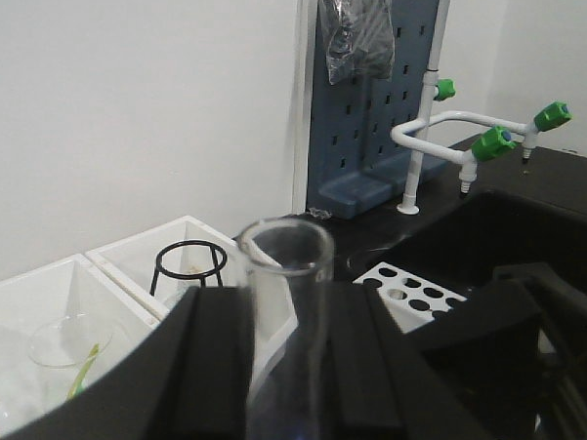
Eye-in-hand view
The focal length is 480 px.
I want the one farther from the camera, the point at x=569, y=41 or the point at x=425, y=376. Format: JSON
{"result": "point at x=569, y=41"}

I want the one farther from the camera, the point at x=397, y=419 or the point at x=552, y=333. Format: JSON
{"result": "point at x=552, y=333"}

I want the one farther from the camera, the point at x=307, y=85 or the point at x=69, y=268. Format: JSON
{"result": "point at x=307, y=85"}

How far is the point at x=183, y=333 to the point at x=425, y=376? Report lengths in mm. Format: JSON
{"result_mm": 44}

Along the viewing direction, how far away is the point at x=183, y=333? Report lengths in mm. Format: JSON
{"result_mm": 92}

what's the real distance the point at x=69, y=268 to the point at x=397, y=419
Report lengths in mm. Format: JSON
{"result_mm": 572}

